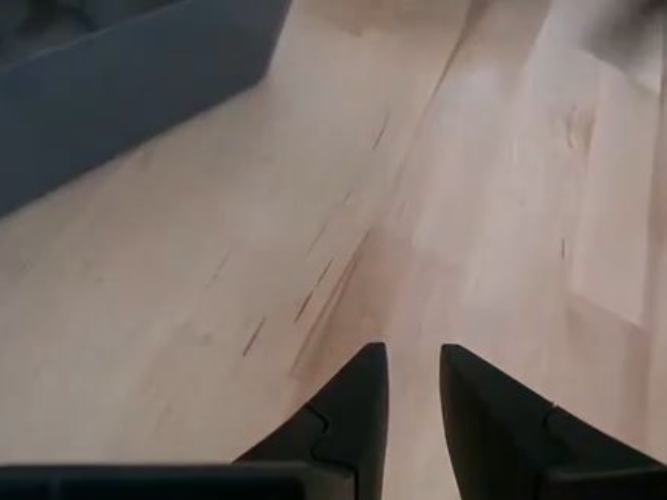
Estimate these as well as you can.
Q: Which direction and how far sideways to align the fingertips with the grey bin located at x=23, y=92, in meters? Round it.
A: 0.10 m to the left
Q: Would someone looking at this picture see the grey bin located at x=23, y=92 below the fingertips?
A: no
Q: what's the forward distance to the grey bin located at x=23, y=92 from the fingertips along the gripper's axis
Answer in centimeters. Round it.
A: about 4 cm
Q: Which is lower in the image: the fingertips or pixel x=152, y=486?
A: pixel x=152, y=486
